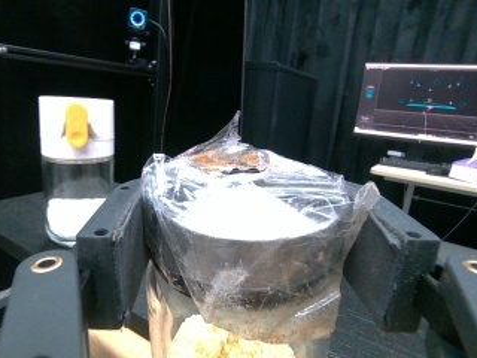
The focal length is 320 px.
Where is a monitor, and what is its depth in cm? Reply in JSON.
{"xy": [437, 105], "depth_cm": 147.8}
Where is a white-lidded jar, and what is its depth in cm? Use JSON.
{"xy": [76, 167], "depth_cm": 26.2}
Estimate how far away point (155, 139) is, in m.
1.515
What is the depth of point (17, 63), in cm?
103.1
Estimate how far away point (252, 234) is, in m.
0.061
